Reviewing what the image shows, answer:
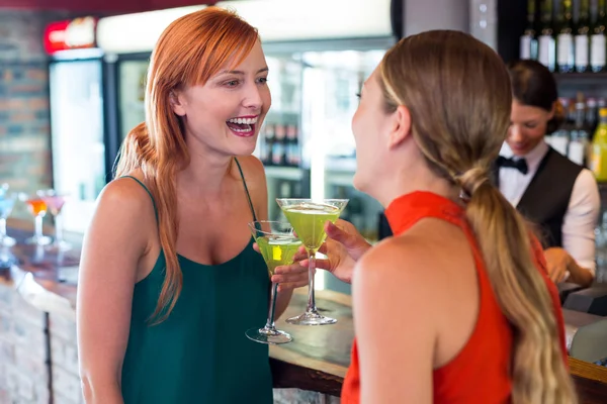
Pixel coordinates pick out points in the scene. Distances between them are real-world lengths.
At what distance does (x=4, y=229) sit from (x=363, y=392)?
3.37 meters

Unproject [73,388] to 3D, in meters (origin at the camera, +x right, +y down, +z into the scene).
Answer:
(-0.85, 0.69, 2.72)

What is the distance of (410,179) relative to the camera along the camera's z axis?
3.59 ft

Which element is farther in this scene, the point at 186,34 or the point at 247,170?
the point at 247,170

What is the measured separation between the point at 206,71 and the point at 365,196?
10.5 feet

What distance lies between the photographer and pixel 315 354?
2.00 meters

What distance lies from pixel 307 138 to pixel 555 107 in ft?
5.85

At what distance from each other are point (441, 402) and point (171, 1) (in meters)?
5.91

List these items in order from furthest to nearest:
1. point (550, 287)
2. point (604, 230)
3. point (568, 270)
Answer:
point (604, 230)
point (568, 270)
point (550, 287)

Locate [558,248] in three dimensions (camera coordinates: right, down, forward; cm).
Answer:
(92, 17, 265)

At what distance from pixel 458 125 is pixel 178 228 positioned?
901mm

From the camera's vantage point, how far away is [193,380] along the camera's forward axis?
174 centimetres

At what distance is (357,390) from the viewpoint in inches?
42.8

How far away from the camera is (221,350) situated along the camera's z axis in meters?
1.79

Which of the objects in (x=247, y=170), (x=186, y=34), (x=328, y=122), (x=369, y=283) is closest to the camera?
(x=369, y=283)

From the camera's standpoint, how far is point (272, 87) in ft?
16.9

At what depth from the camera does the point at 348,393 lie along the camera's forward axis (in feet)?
3.61

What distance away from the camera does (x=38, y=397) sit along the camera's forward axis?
299 centimetres

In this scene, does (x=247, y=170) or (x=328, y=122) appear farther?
(x=328, y=122)

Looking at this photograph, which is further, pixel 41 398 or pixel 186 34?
pixel 41 398

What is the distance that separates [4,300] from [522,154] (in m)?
2.37

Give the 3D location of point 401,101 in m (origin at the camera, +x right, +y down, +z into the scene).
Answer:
(0.14, -0.14, 1.04)

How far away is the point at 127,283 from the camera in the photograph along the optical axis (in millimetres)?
1592
